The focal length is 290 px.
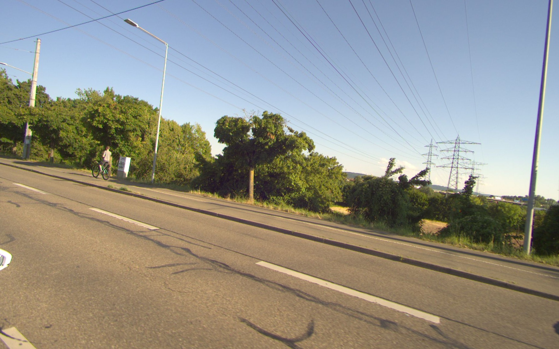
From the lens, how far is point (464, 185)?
13022mm

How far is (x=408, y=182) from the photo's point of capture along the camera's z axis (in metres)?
14.0

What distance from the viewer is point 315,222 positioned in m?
10.4

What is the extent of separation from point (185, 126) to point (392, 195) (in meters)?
47.5

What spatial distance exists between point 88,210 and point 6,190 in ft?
13.8

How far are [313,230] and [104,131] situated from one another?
17.6 meters

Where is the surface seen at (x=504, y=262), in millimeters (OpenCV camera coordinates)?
(5960, 2058, 7639)

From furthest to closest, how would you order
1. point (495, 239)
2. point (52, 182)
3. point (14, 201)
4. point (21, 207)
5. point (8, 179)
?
point (52, 182)
point (8, 179)
point (495, 239)
point (14, 201)
point (21, 207)

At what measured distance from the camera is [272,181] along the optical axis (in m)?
15.8

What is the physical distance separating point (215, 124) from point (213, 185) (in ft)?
13.9

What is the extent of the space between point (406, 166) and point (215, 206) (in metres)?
9.24

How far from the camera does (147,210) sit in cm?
938

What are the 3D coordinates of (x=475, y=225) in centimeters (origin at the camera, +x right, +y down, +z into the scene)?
(796, 171, 1176)

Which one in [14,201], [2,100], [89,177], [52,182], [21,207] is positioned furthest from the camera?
[2,100]

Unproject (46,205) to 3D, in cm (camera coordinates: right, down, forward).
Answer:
(-657, 62, 805)

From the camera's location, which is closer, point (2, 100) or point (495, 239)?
point (495, 239)

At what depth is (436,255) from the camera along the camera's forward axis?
296 inches

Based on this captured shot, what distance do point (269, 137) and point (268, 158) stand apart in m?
1.40

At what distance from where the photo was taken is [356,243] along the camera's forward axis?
780 centimetres

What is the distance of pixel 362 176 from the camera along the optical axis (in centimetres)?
1558

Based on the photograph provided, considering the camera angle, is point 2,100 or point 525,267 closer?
point 525,267

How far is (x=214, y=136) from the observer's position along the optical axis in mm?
14919

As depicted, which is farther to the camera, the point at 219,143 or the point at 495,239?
the point at 219,143
